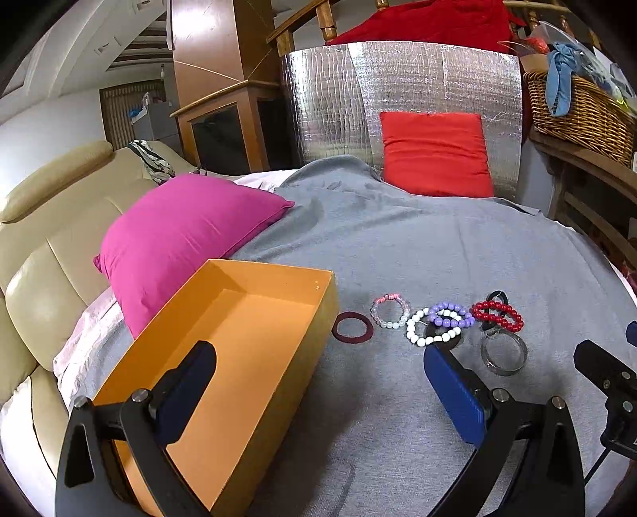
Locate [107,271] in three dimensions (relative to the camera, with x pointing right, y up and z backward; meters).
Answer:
(-0.417, 0.001, -0.351)

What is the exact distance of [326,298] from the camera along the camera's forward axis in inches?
9.91

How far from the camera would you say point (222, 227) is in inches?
15.96

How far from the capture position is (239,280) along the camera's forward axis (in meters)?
0.344

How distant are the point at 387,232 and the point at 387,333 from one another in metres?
0.252

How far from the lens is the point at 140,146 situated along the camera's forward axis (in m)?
0.704

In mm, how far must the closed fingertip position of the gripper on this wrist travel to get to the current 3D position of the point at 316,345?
116

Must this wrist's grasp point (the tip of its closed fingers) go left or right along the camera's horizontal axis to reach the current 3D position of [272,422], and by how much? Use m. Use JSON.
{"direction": "left", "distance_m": 0.036}

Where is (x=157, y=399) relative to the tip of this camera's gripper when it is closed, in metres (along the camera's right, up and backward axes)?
(-0.052, -0.007, 0.071)

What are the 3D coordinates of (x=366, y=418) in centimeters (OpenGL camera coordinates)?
(4.5, -13.5, -19.4)

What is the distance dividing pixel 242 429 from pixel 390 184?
2.602 ft

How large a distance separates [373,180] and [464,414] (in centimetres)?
70.3

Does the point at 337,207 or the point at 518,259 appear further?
the point at 337,207

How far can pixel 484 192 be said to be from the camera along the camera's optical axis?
65.4cm

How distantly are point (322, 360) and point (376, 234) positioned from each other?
0.955 feet

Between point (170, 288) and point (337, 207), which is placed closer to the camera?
point (170, 288)

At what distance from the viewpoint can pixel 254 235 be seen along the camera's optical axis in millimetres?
452

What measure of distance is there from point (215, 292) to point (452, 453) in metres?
0.368

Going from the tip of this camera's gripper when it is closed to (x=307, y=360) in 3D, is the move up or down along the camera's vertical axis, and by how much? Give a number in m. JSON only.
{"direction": "down", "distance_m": 0.050}

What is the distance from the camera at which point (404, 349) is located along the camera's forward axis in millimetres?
248

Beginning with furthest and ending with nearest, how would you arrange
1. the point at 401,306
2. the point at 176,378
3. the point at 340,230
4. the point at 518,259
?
the point at 340,230 > the point at 518,259 > the point at 401,306 > the point at 176,378

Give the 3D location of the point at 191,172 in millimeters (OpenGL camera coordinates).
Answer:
(-518, 413, -847)

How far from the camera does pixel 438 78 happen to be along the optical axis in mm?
634

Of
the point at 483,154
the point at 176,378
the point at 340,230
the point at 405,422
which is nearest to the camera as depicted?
the point at 176,378

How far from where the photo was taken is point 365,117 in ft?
2.779

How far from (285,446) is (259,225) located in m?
0.385

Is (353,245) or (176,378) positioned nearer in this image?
(176,378)
